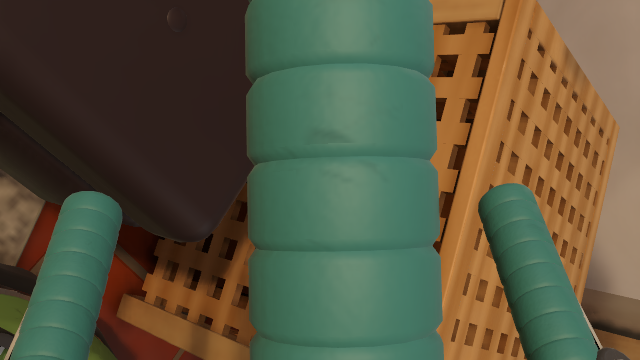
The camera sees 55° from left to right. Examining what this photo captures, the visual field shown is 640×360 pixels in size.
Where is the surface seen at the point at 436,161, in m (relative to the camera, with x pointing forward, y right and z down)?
(0.641, 0.122, -0.019)

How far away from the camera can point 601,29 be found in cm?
152.5

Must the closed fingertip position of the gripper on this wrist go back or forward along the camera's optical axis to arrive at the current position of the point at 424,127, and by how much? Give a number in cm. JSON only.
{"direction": "back", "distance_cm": 8.9}

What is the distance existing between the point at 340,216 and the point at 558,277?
105 millimetres

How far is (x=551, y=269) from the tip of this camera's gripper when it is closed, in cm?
6.3

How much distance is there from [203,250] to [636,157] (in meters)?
1.118

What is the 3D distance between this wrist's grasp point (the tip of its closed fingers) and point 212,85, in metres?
0.265

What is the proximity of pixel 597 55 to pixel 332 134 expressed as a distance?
167.7cm

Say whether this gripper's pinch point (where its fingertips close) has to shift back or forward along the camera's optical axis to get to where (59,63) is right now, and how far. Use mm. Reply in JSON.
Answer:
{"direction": "forward", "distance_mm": 180}

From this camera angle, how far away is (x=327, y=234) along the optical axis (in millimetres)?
38

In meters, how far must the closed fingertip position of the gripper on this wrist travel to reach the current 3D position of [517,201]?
0.055

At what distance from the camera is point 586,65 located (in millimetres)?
1554

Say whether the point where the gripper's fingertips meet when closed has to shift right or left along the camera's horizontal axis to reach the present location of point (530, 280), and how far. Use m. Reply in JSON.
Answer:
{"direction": "right", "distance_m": 0.048}

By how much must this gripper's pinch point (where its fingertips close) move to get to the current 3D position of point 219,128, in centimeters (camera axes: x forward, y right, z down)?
(26.2, -6.1, -1.8)

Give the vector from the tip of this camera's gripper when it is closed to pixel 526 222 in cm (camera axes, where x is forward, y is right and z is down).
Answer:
(0.9, 5.0, 2.5)

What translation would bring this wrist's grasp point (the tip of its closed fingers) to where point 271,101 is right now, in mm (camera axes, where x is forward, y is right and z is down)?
(-89, 0, 10)

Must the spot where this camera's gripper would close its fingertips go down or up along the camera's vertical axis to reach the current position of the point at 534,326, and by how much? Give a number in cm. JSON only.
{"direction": "down", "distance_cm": 4.5}

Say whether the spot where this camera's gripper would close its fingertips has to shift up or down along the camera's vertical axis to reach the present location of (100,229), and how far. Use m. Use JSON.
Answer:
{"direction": "down", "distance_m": 0.026}

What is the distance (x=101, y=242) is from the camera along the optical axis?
0.135m

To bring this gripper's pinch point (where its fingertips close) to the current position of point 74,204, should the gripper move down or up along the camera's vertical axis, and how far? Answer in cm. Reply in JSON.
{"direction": "down", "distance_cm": 2.1}
